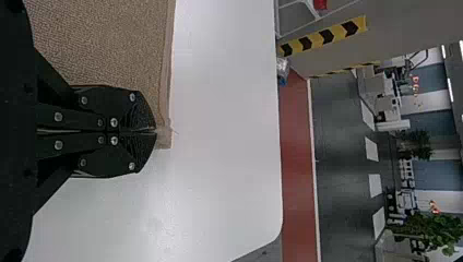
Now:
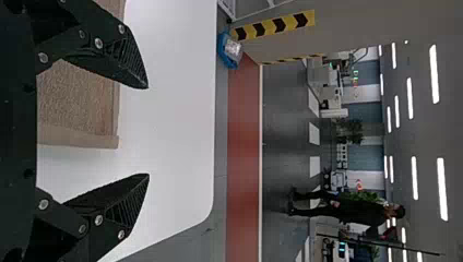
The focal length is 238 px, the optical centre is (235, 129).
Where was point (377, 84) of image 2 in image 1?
[444, 90]
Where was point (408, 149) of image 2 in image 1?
out of view
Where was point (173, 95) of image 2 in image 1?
[240, 105]
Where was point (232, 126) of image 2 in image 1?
[282, 143]
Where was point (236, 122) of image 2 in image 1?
[287, 140]
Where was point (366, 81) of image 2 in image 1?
[429, 87]
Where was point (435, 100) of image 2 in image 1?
out of view
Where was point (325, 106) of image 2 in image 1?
[382, 118]
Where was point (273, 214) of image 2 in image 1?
[333, 240]
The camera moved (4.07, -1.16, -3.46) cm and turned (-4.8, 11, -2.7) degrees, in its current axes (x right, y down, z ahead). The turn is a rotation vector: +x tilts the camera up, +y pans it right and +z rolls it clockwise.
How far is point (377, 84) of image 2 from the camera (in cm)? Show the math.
In image 1: (444, 90)
Lens distortion: small
With the camera's turn undone = (444, 90) rotated by (4.8, -11, 2.7) degrees = (378, 84)
Parallax in x = 378 − 377 = 1 px, too small to triangulate
Depth ≈ 1213.0 cm
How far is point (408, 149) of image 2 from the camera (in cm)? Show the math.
In image 1: out of view, so can't triangulate
Depth ≈ 729.9 cm
